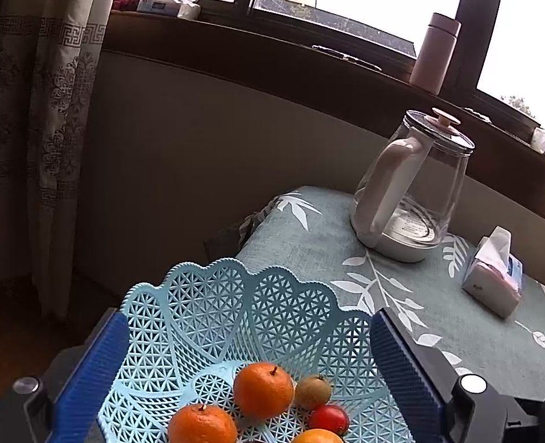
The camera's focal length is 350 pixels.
Which is at a greater distance from the camera, the point at [269, 226] or the point at [319, 372]?
Answer: The point at [269, 226].
How much distance separates the camera from the point at [379, 395]? Roughly is fine. Don't use digits.
Answer: Twenty-three centimetres.
Find the depth of the point at [410, 191]. Roughly is fine. Don't use digits.
Answer: Forty-five centimetres.
Does the camera see the point at [500, 101] from a shorter distance than the point at [506, 245]?
Answer: No.
please estimate depth for the point at [34, 402]
Roughly is fine. Don't use digits.
Answer: Six centimetres.
what is distance between the point at [319, 372] and the point at [506, 245]
Roughly is fine. Don't use digits.
Answer: Forty-two centimetres.
